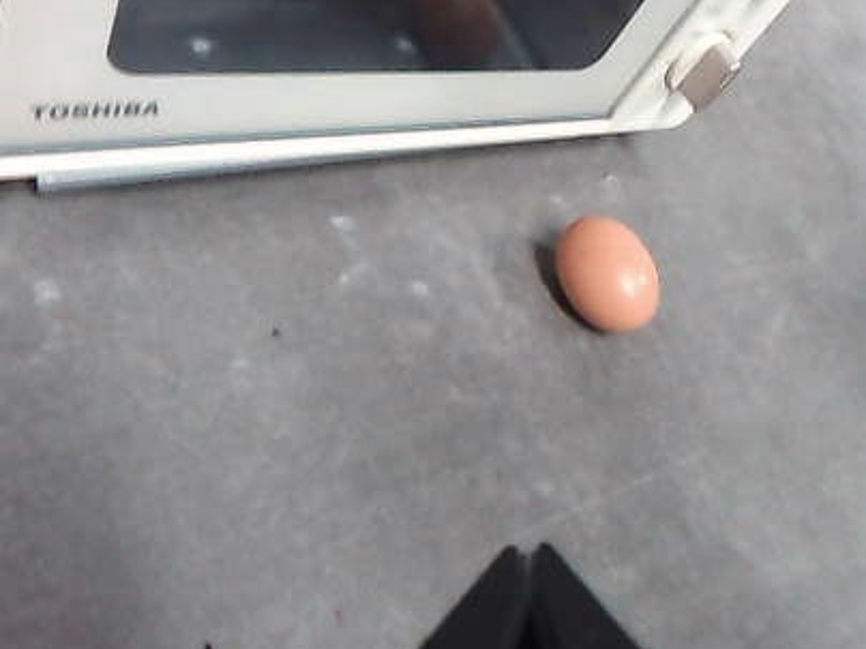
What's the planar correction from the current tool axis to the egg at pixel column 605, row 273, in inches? right: 1.3 in and down: 2.3 in
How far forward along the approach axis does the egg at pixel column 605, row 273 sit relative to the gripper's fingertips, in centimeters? 32.8 cm
